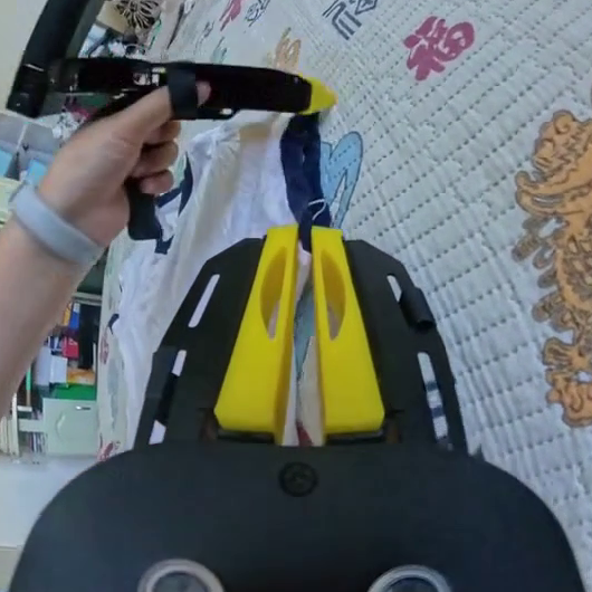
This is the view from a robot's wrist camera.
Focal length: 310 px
### Is the point at (211, 79) nearer the camera than the point at (242, 166), or is it the reverse?
[A] the point at (211, 79)
[B] the point at (242, 166)
[A]

### Quick one: depth of the point at (120, 445)?
[A] 0.497 metres
[B] 0.760 metres
[A]

### Is the point at (92, 428) or the point at (357, 72) the nearer one?
[A] the point at (92, 428)
[B] the point at (357, 72)
[B]

### Please report the distance between the lens and the point at (146, 130).
[A] 0.068 metres
[B] 0.140 metres
[C] 0.286 metres
[B]

### Need depth of the point at (537, 478) from the camera.
[A] 0.049 metres
[B] 0.132 metres
[C] 0.216 metres
[D] 0.080 metres
[D]

### distance the point at (242, 166) and the point at (120, 445)
[A] 1.096 metres
[B] 0.538 metres
[C] 0.768 metres
[D] 0.377 metres
[B]

